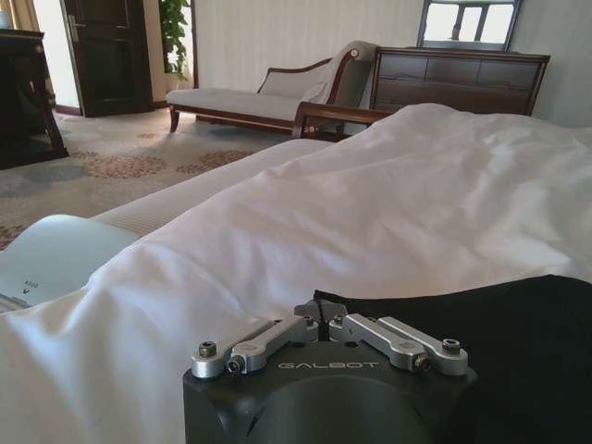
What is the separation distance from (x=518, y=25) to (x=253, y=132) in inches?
89.62

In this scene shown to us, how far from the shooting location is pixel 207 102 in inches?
120.86

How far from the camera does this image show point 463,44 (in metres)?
2.77

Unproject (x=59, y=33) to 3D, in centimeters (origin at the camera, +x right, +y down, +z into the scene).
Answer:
(-219.4, -177.8, 334.7)

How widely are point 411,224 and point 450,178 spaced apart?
0.20 metres

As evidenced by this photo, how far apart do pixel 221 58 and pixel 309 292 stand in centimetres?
387.9

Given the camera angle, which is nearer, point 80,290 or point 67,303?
point 67,303

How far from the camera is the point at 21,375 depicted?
16.2cm

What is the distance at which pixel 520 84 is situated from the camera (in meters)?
2.37

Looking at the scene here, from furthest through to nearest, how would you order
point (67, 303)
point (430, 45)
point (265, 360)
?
point (430, 45)
point (67, 303)
point (265, 360)

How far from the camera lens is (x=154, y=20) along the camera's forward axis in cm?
405.9

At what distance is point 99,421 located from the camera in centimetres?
16.1

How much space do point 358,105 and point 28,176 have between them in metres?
2.39

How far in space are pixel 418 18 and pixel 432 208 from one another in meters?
3.01

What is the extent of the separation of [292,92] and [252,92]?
0.52 metres

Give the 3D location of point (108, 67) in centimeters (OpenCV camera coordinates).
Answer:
(-193.2, -162.1, 371.3)

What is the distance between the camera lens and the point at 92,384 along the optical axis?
0.17 m

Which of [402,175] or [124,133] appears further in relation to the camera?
[124,133]

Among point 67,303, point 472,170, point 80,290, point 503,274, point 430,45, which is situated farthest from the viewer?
point 430,45

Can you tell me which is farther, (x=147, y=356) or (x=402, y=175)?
(x=402, y=175)

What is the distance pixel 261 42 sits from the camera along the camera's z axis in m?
3.43

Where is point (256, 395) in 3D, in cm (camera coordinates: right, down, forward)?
(-1.2, 5.2, 11.1)

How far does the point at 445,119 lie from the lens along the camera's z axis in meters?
1.13
